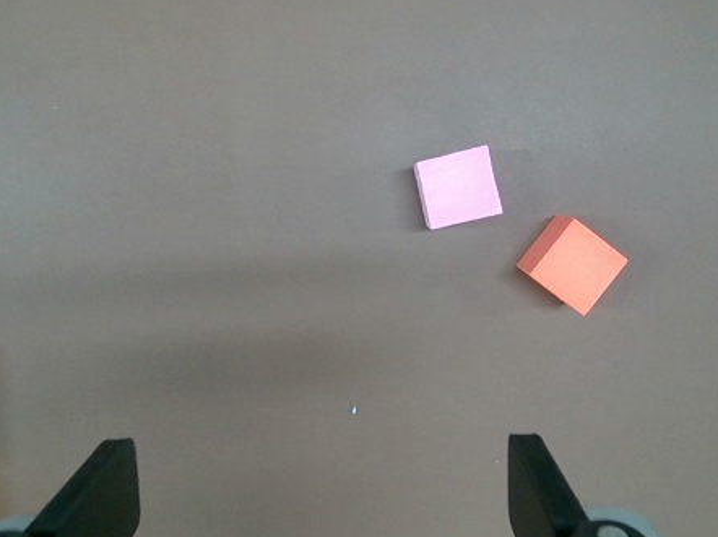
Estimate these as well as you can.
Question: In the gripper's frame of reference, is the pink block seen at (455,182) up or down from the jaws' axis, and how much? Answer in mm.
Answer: It's 47 mm up.

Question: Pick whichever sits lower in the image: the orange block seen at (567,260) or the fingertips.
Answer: The fingertips are lower in the image.

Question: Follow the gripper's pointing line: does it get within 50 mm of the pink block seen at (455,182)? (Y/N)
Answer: N.

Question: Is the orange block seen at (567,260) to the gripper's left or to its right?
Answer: Right.

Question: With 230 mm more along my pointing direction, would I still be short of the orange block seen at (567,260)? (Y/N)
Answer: Y.

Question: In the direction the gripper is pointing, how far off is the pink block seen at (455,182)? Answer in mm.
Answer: It's 381 mm.

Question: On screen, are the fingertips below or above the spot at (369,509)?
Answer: In the camera image, the fingertips are above the spot at (369,509).

